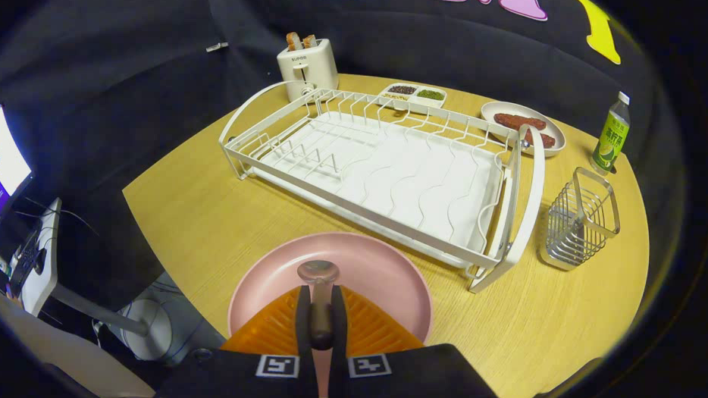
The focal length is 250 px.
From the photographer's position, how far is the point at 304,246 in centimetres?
26.7

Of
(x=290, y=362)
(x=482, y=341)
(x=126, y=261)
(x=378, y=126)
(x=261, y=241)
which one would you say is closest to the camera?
(x=290, y=362)

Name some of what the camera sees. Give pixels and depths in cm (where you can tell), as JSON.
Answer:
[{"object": "green bottle", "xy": [612, 133]}, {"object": "two-compartment dish", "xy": [415, 93], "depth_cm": 56.0}, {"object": "white toaster", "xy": [308, 66], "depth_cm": 47.0}, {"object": "wooden table", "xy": [196, 213], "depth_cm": 33.7}, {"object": "wire basket", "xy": [579, 217]}, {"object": "spoon", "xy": [318, 289]}]

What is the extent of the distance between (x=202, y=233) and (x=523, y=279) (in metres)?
0.421

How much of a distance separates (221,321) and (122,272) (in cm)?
109.6

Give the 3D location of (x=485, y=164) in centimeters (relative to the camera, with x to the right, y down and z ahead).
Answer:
(20.8, -6.0, 34.9)

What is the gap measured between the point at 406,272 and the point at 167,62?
3.491ft

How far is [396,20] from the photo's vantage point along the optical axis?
1.792ft

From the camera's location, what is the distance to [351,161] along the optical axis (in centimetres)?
38.1

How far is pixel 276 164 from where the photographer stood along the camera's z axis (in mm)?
393

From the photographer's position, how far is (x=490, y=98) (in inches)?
21.77

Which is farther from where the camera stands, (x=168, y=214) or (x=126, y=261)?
(x=126, y=261)

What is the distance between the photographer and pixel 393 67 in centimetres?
68.6

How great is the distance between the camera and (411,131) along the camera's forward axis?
1.372 ft

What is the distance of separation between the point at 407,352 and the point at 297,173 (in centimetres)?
33.9

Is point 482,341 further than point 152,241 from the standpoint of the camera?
No

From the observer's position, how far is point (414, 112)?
0.499m

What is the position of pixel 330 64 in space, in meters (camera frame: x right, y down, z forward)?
(-0.045, -0.365, 0.505)
